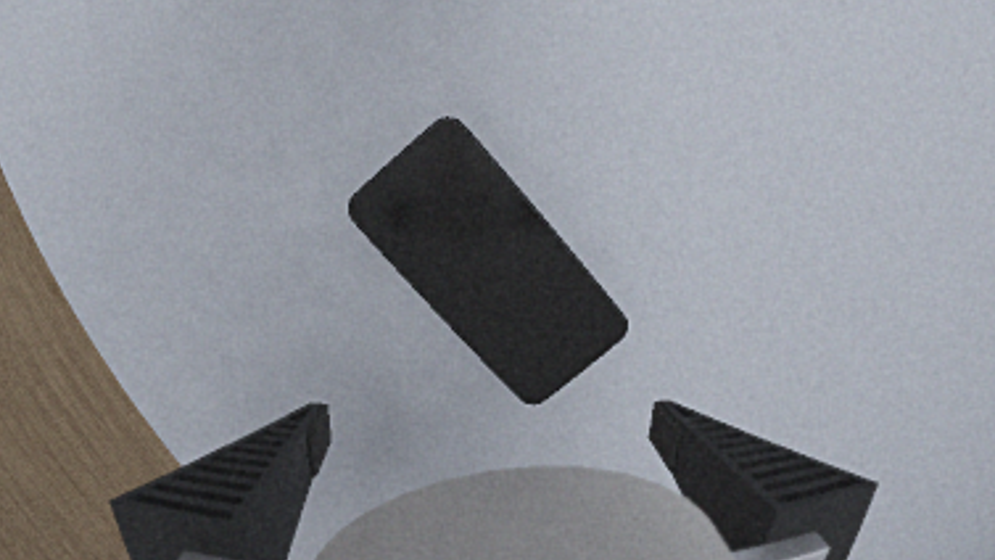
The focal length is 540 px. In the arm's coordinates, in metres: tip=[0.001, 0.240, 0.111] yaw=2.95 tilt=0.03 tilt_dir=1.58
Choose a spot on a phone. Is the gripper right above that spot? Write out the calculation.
Phone: pixel (486, 262)
Going straight down, the gripper lands at: (473, 276)
Error right in the image: about 0.007 m
Error up in the image: about 0.007 m
Image right, in the arm's axes = (cos(yaw), sin(yaw)) = (cos(2.95), sin(2.95)) = (-0.982, 0.190)
Image up, in the arm's axes = (-sin(yaw), cos(yaw)) = (-0.190, -0.982)
Move = error right * image right + error up * image up = 0.007 * (-0.982, 0.190) + 0.007 * (-0.190, -0.982) = (-0.008, -0.006) m
Target = tip + move = (0.001, 0.240) + (-0.008, -0.006) = (-0.007, 0.234) m
Length of the move = sqrt((-0.008)^2 + (-0.006)^2) = 0.010 m
Lined up (within 0.02 m)? 0.010 < 0.02, so yes
